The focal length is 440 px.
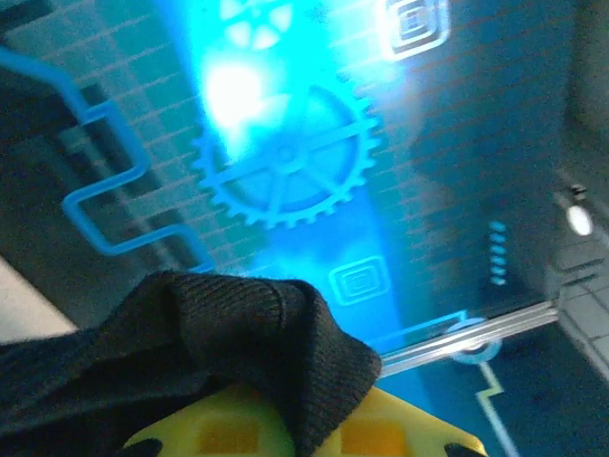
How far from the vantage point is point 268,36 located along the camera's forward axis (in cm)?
55.9

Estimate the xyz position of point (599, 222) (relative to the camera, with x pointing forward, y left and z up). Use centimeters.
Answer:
(306.4, -207.2, 3.9)

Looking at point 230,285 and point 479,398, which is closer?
point 230,285

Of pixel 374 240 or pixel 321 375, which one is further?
pixel 374 240

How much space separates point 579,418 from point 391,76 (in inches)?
28.38

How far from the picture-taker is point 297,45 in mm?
572

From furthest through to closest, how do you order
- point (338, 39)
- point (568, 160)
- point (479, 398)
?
point (568, 160)
point (479, 398)
point (338, 39)

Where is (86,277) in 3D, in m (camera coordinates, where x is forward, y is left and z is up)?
(0.737, 0.375, -0.085)

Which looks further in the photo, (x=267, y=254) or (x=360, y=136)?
(x=267, y=254)

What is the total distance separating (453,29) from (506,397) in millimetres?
717

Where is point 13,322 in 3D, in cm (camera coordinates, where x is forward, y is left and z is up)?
(66.1, 45.3, -14.6)

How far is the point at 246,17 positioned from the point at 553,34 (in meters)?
0.43

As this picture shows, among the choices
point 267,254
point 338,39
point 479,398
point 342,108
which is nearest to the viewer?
point 338,39

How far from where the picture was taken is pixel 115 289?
76.8 cm

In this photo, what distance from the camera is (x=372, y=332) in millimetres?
975

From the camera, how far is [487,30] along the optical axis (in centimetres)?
59.9

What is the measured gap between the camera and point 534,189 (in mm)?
791

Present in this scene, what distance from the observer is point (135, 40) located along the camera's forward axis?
0.53 m

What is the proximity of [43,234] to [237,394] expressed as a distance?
0.72 meters

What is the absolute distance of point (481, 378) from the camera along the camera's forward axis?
938mm

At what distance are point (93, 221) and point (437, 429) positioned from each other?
706 mm

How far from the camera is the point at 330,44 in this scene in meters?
0.58

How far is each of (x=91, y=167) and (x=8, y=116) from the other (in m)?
0.12
